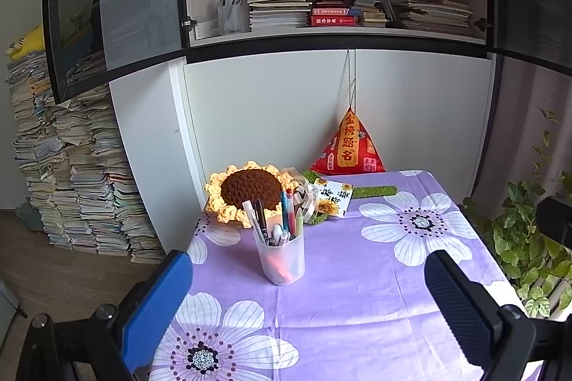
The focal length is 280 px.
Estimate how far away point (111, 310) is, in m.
0.063
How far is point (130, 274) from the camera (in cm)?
102.1
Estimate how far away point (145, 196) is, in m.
0.874
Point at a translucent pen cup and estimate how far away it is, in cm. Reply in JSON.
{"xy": [283, 262], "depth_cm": 40.1}
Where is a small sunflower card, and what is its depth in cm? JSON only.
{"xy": [334, 201], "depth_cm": 58.7}
